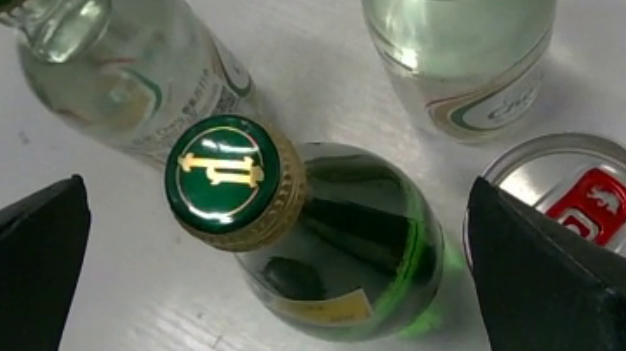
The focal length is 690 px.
| the can at (581, 179) horizontal side vs hand | Right. |
| the can at (581, 179) depth (from camera) | 17 cm. |
| the dark green bottle at (332, 233) forward offset from the fingertips along the approach axis | 1 cm. |
